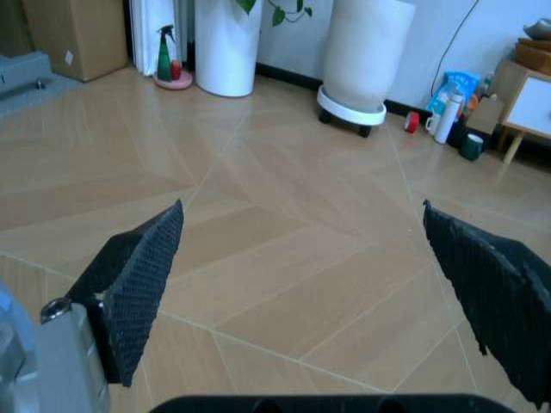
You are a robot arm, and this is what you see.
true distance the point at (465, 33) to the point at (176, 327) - 2004mm
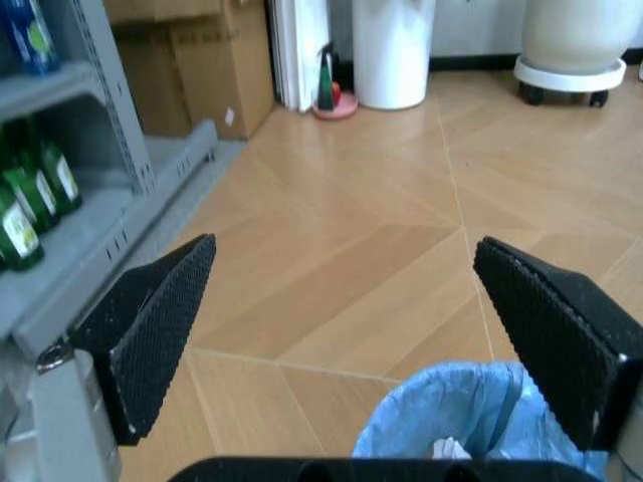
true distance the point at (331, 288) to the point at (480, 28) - 1596mm
